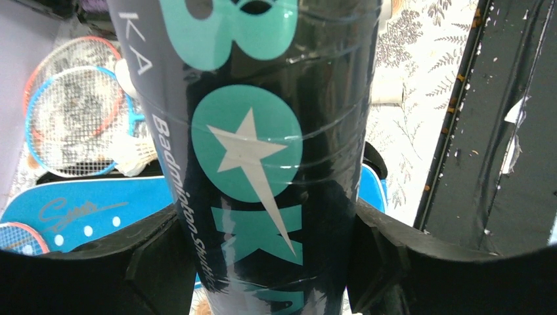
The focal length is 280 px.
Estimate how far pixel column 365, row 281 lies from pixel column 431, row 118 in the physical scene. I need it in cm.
31.0 centimeters
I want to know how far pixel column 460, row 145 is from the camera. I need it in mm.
340 millimeters
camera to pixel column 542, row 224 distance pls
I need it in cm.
30.9 centimeters
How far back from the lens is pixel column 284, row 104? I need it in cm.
6.5 centimeters
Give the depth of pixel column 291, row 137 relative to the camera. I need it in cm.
7.0 centimeters
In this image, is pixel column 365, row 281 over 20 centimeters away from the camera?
no
